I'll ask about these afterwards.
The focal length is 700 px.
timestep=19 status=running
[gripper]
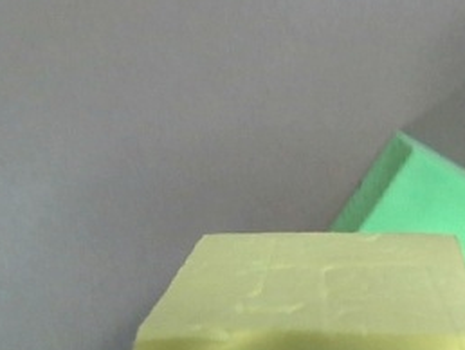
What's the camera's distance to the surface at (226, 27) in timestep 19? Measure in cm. ~30.4 centimetres
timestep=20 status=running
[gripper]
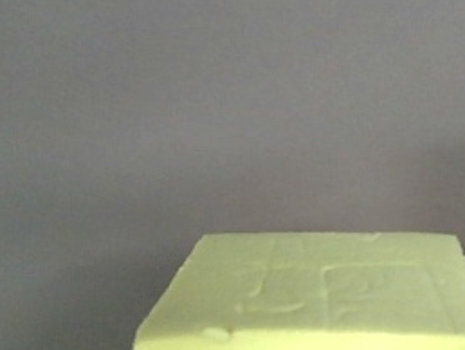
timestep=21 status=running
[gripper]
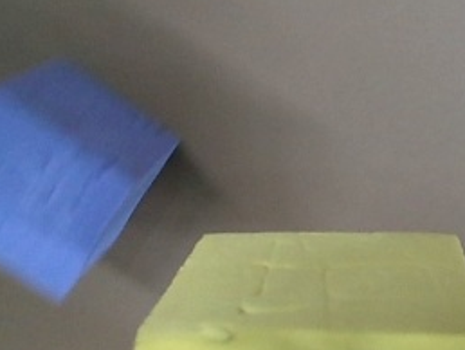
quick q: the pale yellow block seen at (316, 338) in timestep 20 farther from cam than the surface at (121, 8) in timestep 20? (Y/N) N
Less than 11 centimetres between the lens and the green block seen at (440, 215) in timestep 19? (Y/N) N
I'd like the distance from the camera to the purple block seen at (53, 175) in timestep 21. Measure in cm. ~27.1 centimetres
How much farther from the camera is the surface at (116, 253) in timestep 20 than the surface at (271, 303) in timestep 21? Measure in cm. 19.1 centimetres
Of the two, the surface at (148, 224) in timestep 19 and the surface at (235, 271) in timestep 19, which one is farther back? the surface at (148, 224) in timestep 19
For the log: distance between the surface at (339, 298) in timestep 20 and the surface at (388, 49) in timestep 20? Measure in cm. ~17.2 centimetres
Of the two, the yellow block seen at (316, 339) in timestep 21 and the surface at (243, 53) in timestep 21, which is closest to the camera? the yellow block seen at (316, 339) in timestep 21
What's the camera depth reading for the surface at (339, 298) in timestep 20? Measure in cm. ~13.5 centimetres
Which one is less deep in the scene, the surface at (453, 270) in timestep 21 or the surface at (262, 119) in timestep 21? the surface at (453, 270) in timestep 21
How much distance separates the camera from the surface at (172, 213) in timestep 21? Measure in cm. ~33.3 centimetres
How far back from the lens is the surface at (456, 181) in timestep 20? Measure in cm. ~29.4 centimetres
